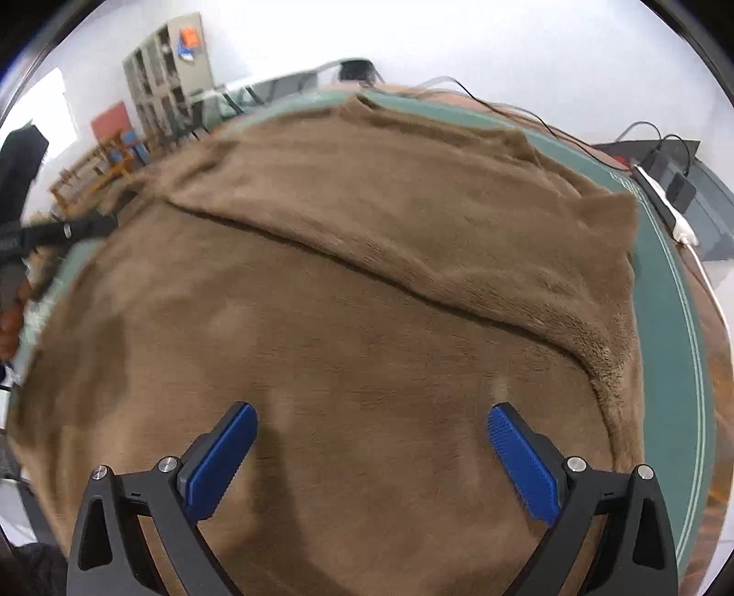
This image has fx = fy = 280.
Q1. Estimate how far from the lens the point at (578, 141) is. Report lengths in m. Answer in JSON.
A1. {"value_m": 0.369}

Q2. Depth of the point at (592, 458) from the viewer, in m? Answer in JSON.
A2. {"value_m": 0.096}

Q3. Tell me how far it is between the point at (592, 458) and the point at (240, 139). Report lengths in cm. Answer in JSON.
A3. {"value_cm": 43.2}

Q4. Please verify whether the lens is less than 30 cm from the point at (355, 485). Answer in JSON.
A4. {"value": true}

